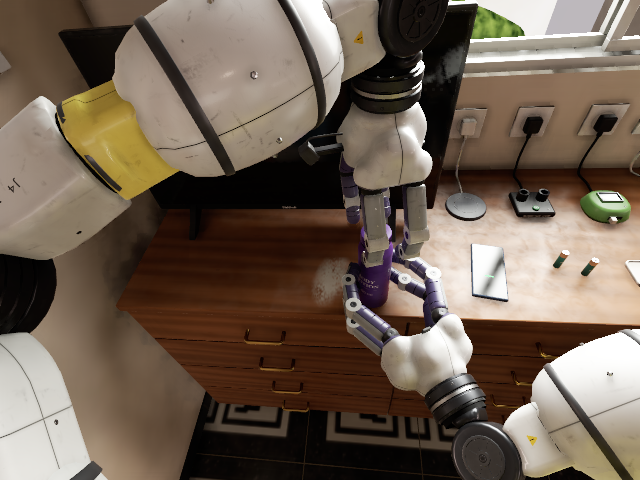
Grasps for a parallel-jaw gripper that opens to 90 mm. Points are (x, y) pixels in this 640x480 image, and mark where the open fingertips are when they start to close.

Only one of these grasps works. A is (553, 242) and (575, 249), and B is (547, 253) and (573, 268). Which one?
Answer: B

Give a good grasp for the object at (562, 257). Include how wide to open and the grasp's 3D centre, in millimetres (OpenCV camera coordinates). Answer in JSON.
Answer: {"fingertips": [[550, 255], [569, 266]], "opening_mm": 41, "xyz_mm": [525, 46, 744]}

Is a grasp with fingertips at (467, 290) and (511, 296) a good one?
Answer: No

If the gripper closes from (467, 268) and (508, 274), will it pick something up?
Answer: Yes

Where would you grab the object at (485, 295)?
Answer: [[466, 267], [509, 274]]

